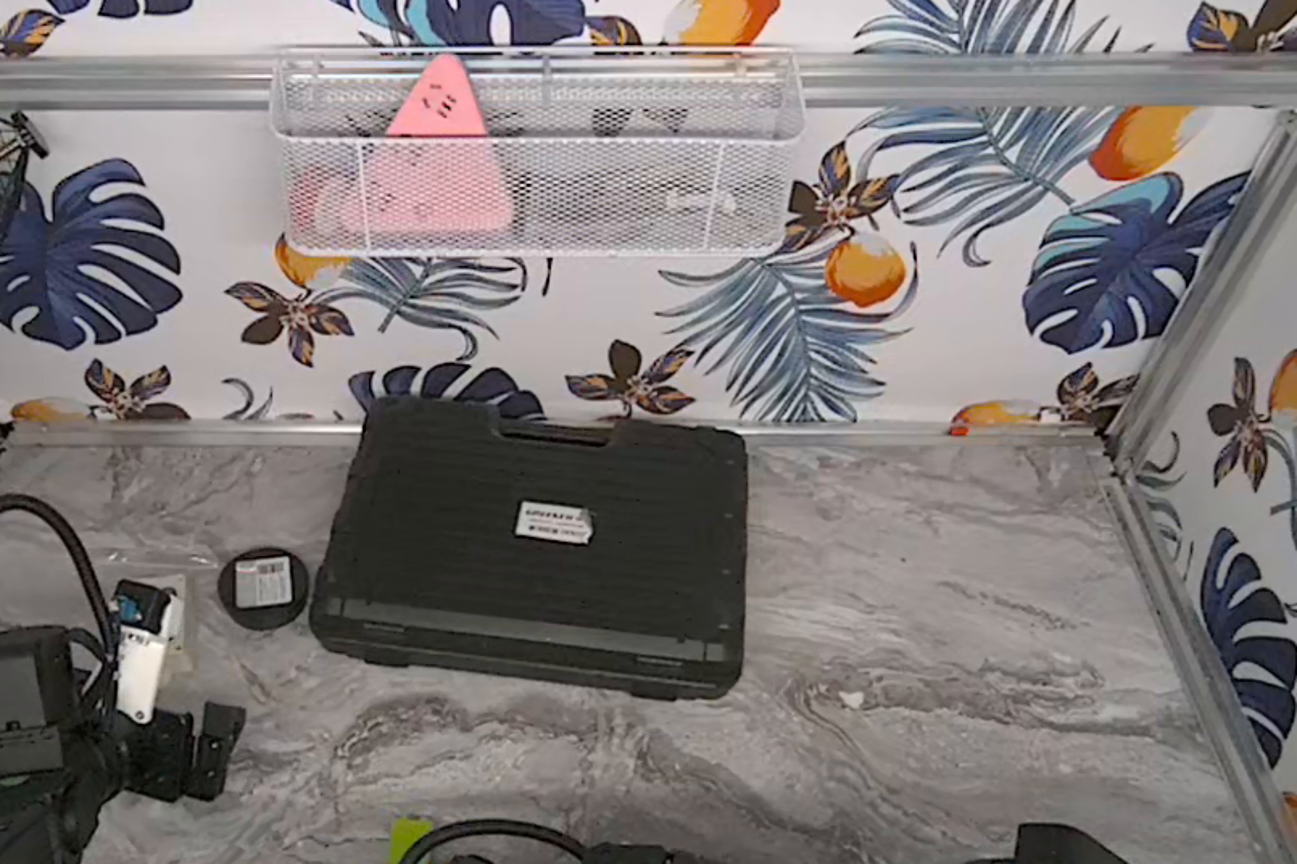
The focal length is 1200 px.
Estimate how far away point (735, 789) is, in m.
0.989
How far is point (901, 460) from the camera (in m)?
1.221
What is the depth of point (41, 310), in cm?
117.9
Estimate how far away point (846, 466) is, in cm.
122.4
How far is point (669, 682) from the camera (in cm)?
100.2
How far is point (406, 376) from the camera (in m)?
1.235
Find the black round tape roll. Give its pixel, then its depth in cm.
(263, 589), 108.9 cm
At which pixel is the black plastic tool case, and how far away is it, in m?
(463, 535), 1.064 m
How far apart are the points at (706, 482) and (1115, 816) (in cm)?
44.4
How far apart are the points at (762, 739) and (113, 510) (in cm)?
65.6
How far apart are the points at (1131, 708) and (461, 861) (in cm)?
67.1
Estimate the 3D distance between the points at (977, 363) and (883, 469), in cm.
14.5
